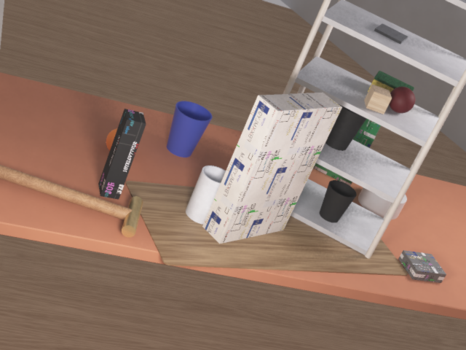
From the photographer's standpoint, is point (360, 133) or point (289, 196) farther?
point (360, 133)

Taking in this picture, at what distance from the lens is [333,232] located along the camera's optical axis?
1939 millimetres

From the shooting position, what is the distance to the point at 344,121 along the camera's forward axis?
1923 mm

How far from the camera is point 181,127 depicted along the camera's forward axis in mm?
1966

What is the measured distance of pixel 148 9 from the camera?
5.450 meters

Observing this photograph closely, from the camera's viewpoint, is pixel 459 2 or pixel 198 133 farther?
pixel 198 133

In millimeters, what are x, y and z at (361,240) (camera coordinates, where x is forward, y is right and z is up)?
(1954, 286, -146)

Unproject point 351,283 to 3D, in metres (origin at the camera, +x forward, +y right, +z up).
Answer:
(1.815, 0.244, -0.223)

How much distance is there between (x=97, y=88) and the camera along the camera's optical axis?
426.3cm

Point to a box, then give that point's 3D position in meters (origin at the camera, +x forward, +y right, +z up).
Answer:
[421, 266], at (1.931, 0.415, -0.201)

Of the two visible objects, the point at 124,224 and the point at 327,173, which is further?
the point at 327,173

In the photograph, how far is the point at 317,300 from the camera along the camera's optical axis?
11.169 ft

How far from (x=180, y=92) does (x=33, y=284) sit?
191.5cm

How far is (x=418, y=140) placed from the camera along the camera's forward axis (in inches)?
70.79

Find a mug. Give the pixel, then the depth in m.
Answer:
(204, 193), 1.761 m

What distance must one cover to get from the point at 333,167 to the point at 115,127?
1.675 ft

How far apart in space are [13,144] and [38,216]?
0.243 m

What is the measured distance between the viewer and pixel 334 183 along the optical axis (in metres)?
1.983

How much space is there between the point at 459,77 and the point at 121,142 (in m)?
0.684
